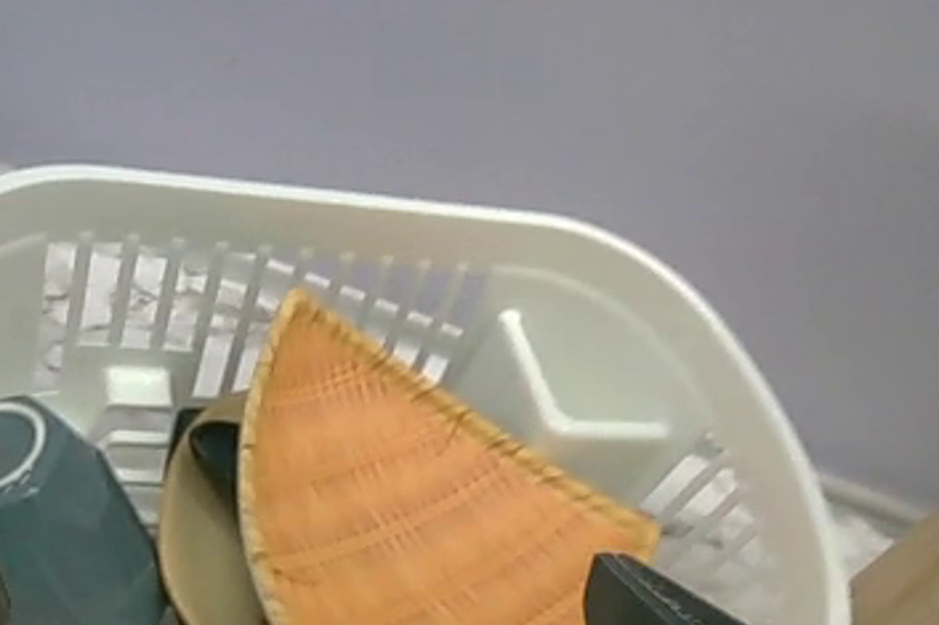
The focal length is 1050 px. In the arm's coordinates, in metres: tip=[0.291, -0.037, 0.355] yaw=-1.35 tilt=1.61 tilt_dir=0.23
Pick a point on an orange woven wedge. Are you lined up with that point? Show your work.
Orange woven wedge: pixel (426, 519)
Where the gripper would land if it went straight down: below the picture
Error right in the picture ≈ 0.132 m
Error up in the picture ≈ 0.241 m
Picture right, in the arm's axes = (cos(yaw), sin(yaw)) = (cos(-1.35), sin(-1.35)) = (0.219, -0.976)
Picture up, in the arm's axes = (-sin(yaw), cos(yaw)) = (0.976, 0.219)
Move = error right × picture right + error up × picture up = 0.132 × (0.219, -0.976) + 0.241 × (0.976, 0.219) = (0.264, -0.076) m
Target = tip + move = (0.291, -0.037) + (0.264, -0.076) = (0.555, -0.113) m
Distance to move = √(0.264² + (-0.076)²) = 0.275 m
Lined up (within 0.02 m)? 0.275 ≥ 0.02, so no
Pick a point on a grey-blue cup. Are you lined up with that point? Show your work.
Grey-blue cup: pixel (46, 533)
Where the gripper would land if it went straight down: below the picture
Error right in the picture ≈ -0.044 m
Error up in the picture ≈ 0.153 m
Picture right, in the arm's axes = (cos(yaw), sin(yaw)) = (cos(-1.35), sin(-1.35)) = (0.219, -0.976)
Picture up, in the arm's axes = (-sin(yaw), cos(yaw)) = (0.976, 0.219)
Move = error right × picture right + error up × picture up = -0.044 × (0.219, -0.976) + 0.153 × (0.976, 0.219) = (0.140, 0.076) m
Target = tip + move = (0.291, -0.037) + (0.140, 0.076) = (0.431, 0.039) m
Distance to move = √(0.140² + 0.076²) = 0.159 m
Lined up (within 0.02 m)? 0.159 ≥ 0.02, so no
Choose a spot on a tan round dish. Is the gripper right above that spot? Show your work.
Tan round dish: pixel (200, 586)
Where the gripper would land if it went straight down: below the picture
Error right in the picture ≈ 0.023 m
Error up in the picture ≈ 0.183 m
Picture right, in the arm's axes = (cos(yaw), sin(yaw)) = (cos(-1.35), sin(-1.35)) = (0.219, -0.976)
Picture up, in the arm's axes = (-sin(yaw), cos(yaw)) = (0.976, 0.219)
Move = error right × picture right + error up × picture up = 0.023 × (0.219, -0.976) + 0.183 × (0.976, 0.219) = (0.184, 0.018) m
Target = tip + move = (0.291, -0.037) + (0.184, 0.018) = (0.475, -0.019) m
Distance to move = √(0.184² + 0.018²) = 0.185 m
Lined up (within 0.02 m)? 0.185 ≥ 0.02, so no
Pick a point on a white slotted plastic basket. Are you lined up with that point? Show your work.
White slotted plastic basket: pixel (355, 214)
Where the gripper would land if it went straight down: below the picture
Error right in the picture ≈ 0.067 m
Error up in the picture ≈ 0.350 m
Picture right, in the arm's axes = (cos(yaw), sin(yaw)) = (cos(-1.35), sin(-1.35)) = (0.219, -0.976)
Picture up, in the arm's axes = (-sin(yaw), cos(yaw)) = (0.976, 0.219)
Move = error right × picture right + error up × picture up = 0.067 × (0.219, -0.976) + 0.350 × (0.976, 0.219) = (0.356, 0.011) m
Target = tip + move = (0.291, -0.037) + (0.356, 0.011) = (0.647, -0.026) m
Distance to move = √(0.356² + 0.011²) = 0.356 m
Lined up (within 0.02 m)? 0.356 ≥ 0.02, so no
